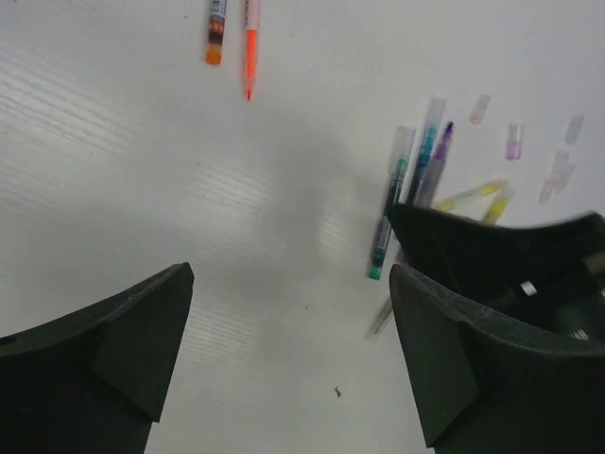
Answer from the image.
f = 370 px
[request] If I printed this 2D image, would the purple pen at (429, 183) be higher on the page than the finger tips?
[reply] yes
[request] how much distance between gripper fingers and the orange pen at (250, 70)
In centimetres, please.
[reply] 16.8
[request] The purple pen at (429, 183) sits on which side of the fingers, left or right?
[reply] right
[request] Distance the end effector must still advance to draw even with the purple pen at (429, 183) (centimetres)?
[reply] 18.2
